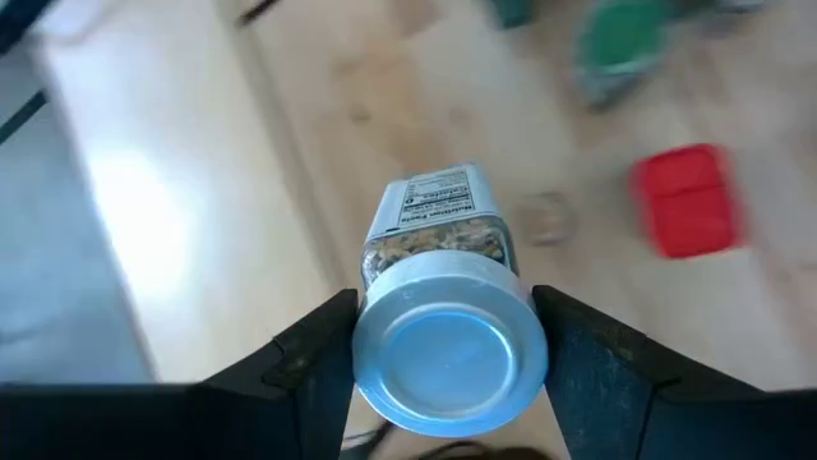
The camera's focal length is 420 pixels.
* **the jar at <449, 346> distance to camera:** 0.084 m
